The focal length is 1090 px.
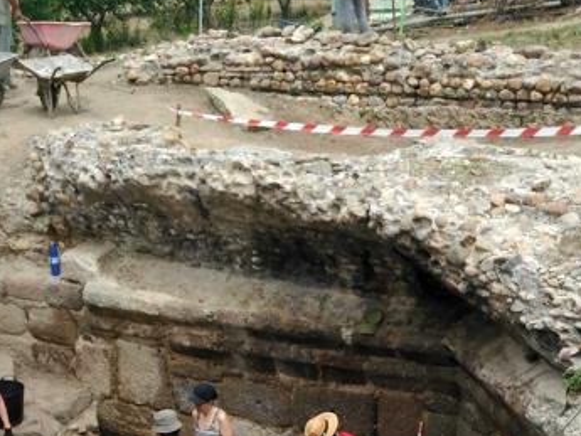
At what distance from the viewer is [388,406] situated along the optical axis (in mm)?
7371

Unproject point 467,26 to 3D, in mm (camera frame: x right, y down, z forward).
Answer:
(2614, -2848, 16524)

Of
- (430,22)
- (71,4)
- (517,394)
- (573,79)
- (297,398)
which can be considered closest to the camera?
(517,394)

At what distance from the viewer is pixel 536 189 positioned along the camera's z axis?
21.8 feet

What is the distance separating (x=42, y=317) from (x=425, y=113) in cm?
423

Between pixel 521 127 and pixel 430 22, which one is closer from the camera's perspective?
pixel 521 127

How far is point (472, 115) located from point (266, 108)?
1.94 m

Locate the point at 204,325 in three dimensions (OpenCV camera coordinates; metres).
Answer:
(-0.61, 0.76, 7.69)

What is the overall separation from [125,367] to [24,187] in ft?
5.90

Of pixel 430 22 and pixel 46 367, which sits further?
pixel 430 22

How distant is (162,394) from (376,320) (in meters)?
1.87

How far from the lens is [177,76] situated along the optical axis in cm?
1141

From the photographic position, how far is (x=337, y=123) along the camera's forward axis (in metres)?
10.8

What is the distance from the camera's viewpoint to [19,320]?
856 centimetres

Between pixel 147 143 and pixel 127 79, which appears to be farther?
pixel 127 79

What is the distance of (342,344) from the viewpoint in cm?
731

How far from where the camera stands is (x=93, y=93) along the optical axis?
36.6 ft

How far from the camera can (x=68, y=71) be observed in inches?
390

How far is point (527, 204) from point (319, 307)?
1630 mm

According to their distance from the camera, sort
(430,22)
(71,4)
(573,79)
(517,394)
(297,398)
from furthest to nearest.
(71,4), (430,22), (573,79), (297,398), (517,394)

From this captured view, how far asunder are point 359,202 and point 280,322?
1.10 metres

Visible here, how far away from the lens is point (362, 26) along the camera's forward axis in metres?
12.0

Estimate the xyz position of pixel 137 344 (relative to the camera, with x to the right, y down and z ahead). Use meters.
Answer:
(-1.14, 0.94, 8.04)
